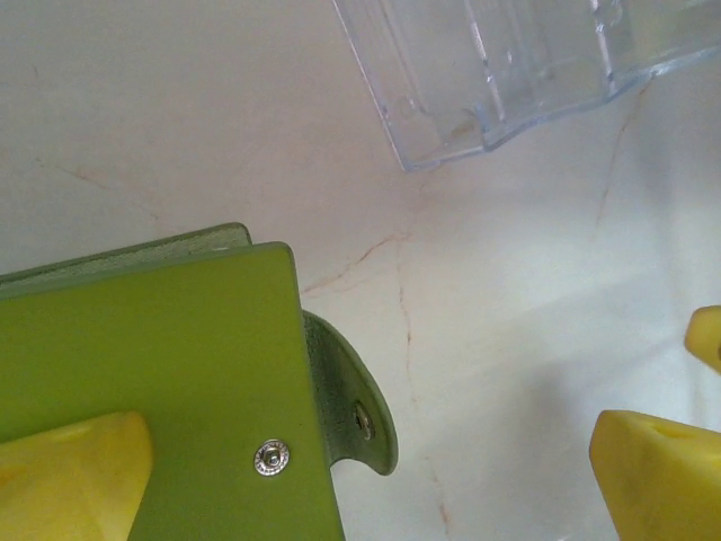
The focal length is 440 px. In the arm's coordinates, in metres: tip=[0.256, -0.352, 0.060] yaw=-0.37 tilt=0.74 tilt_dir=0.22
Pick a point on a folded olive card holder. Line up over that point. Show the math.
Folded olive card holder: at (170, 361)
Going straight down, the gripper lands at: (331, 413)
Error right in the image ≈ -0.034 m
Error up in the image ≈ 0.018 m
Image right, in the arm's axes = (cos(yaw), sin(yaw)) = (cos(-0.37), sin(-0.37)) = (0.932, -0.362)
Image up, in the arm's axes = (-sin(yaw), cos(yaw)) = (0.362, 0.932)
Move = error right × image right + error up × image up = -0.034 × (0.932, -0.362) + 0.018 × (0.362, 0.932) = (-0.025, 0.029) m
Goal = tip + move = (0.256, -0.352) + (-0.025, 0.029) = (0.231, -0.323) m
Length of the move = √((-0.025)² + 0.029²) = 0.038 m
Lined up before the move (within 0.02 m)? 0.038 ≥ 0.02, so no
